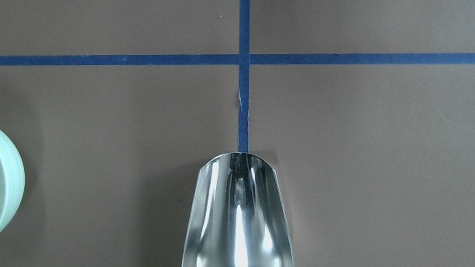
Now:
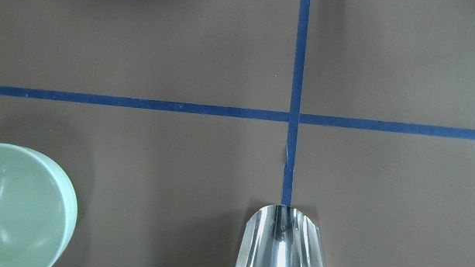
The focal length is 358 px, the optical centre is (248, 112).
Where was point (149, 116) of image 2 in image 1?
[92, 72]
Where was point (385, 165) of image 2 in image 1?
[344, 101]
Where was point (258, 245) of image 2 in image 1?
[213, 197]
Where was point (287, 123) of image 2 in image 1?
[237, 66]
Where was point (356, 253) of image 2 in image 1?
[321, 196]
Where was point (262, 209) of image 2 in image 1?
[216, 159]
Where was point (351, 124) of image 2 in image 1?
[305, 60]
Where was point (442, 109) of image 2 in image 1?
[400, 34]
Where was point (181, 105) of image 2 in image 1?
[125, 58]
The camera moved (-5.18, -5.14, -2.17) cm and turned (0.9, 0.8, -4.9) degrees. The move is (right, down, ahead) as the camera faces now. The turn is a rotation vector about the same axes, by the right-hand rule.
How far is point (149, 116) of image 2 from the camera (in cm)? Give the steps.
In image 1: (92, 72)
Lens distortion: small
Without the rotation = (92, 72) rotated by (-0.9, -0.8, 4.9) degrees = (90, 64)
Shift in x = 90 - 149 = -59 px
Pixels from centre = 90 - 248 = -158 px
Depth = (focal length * move right - pixels from centre * move ahead) / shift = (358 * (-5.18) - (-158) * (-2.17)) / (-59) = (-1854.44 - 342.86) / (-59) = -2197.3 / (-59) = 37.2 cm
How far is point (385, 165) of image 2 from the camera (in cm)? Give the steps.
In image 1: (344, 101)
Lens distortion: small
Without the rotation = (344, 101) rotated by (-0.9, -0.8, 4.9) degrees = (339, 115)
Shift in y = 115 - 165 = -50 px
Pixels from centre = 115 - 112 = 3 px
Depth = (focal length * move down - pixels from centre * move ahead) / shift = (358 * (-5.14) - 3 * (-2.17)) / (-50) = (-1840.12 - (-6.51)) / (-50) = -1833.61 / (-50) = 36.7 cm
